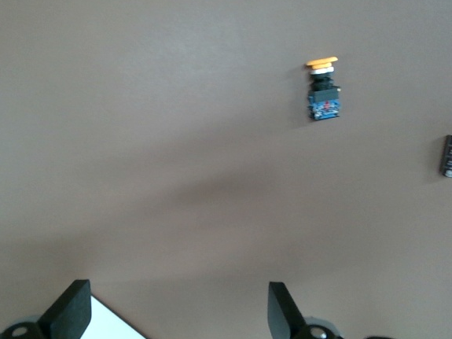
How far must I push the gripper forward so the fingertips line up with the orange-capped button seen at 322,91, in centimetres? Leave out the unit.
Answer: 26.1
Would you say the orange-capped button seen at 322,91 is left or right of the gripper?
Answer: right
